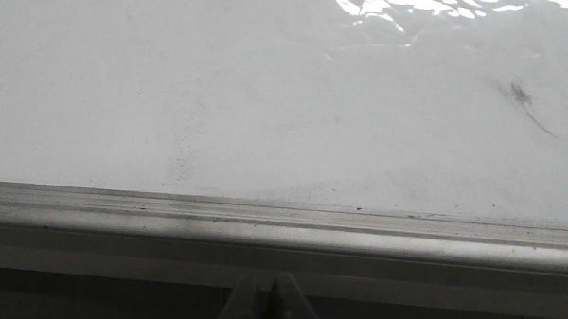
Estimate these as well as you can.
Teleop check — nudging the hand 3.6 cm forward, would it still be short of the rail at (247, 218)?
yes
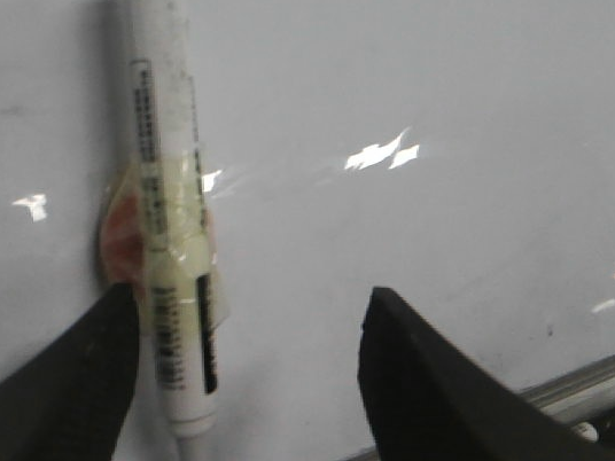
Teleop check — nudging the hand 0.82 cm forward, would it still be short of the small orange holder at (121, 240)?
yes
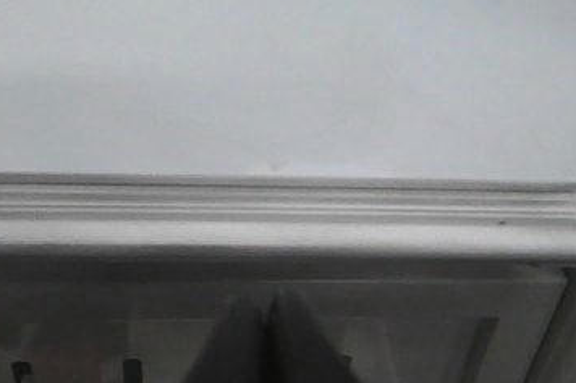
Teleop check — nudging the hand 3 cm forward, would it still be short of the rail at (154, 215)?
yes
